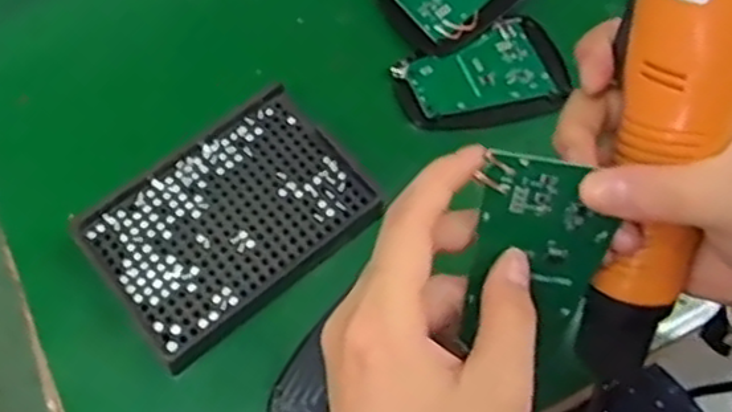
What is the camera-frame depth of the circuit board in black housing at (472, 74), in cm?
46.8
